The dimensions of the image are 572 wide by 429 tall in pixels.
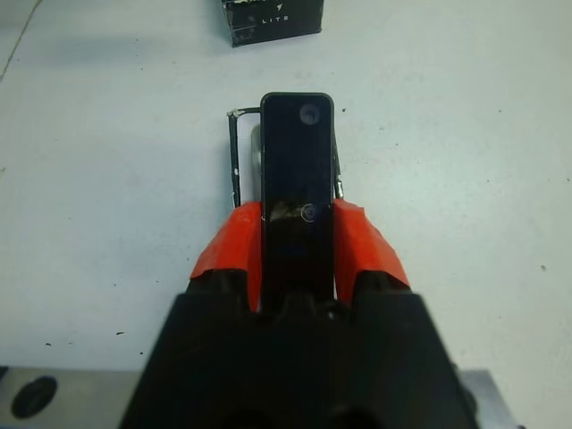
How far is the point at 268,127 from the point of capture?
107 millimetres

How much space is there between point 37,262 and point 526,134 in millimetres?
266

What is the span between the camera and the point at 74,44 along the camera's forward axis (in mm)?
161

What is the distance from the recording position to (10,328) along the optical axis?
5.18 inches

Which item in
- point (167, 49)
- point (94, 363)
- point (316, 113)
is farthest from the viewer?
point (167, 49)

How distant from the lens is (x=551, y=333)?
12.1 cm

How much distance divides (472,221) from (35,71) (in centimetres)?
26.8

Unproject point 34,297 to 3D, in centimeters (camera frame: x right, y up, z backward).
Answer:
(-13.4, -3.4, -13.4)

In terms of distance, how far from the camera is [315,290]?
0.355 ft

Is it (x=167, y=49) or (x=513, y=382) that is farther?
(x=167, y=49)

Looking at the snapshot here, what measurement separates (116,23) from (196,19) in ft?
0.168

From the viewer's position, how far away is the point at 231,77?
0.499 feet

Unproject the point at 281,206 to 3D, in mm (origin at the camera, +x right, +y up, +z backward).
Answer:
(-5, 10, -108)

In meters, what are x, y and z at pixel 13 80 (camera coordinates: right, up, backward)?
(-0.176, 0.094, -0.158)

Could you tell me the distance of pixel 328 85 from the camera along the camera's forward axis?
0.149 m

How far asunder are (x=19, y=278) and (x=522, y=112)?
281mm

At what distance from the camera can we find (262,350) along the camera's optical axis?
0.166 feet

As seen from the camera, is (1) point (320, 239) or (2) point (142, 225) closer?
(1) point (320, 239)

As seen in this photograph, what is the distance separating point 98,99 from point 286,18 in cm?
11.7

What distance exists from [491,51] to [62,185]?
25.1cm

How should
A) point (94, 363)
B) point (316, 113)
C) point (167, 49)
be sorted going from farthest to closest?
point (167, 49) → point (94, 363) → point (316, 113)

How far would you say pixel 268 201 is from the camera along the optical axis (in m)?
0.108

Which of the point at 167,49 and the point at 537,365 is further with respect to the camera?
the point at 167,49
